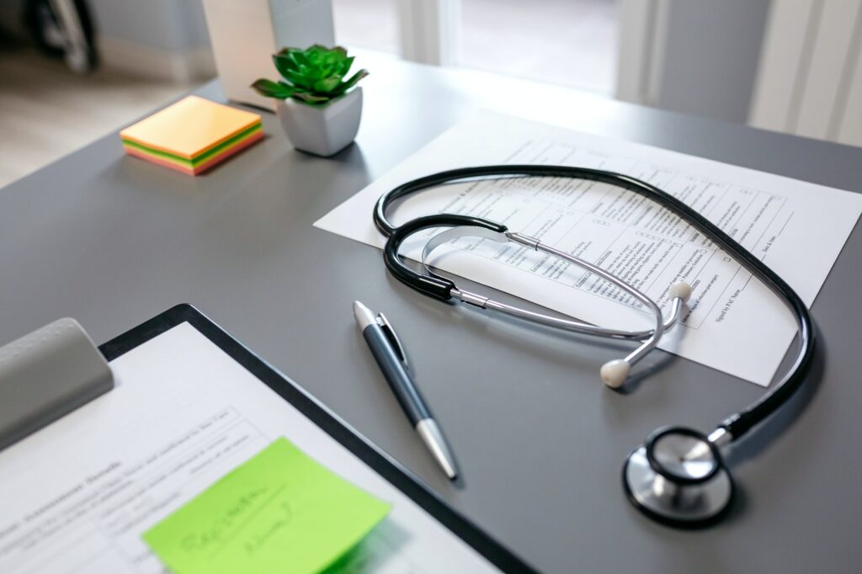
1. Tell me which of the pen at 403,384 and the orange sticky note at 192,134 sits nearer to the lens.
Of the pen at 403,384 and the orange sticky note at 192,134, nearest the camera position is the pen.
2. Could you tell me how far apart the pen at 403,384 and the clipboard at 327,425 really are? Roughly is fine.
The real-world distance between the pen at 403,384 and the clipboard at 327,425 is approximately 2 inches.
3. camera to pixel 820,476 distance pls
Roughly is fine.
In this image, the depth of pixel 820,476 is roughly 21 inches.
4. Estimate the distance from the camera to the green sticky note at 267,518. Roughly is fine.
Looking through the camera, the green sticky note at 267,518 is about 20 inches away.
5. From the green sticky note at 267,518, how far is pixel 820,476? Roughly is fine.
The segment joining the green sticky note at 267,518 and pixel 820,476 has a length of 10 inches.
6. 12 inches: is pixel 258,338 farther than that from the camera? True or false?
true
7. Can you measure the orange sticky note at 192,134 to pixel 258,338? Roughly is fine.
The distance of the orange sticky note at 192,134 from pixel 258,338 is about 10 inches.
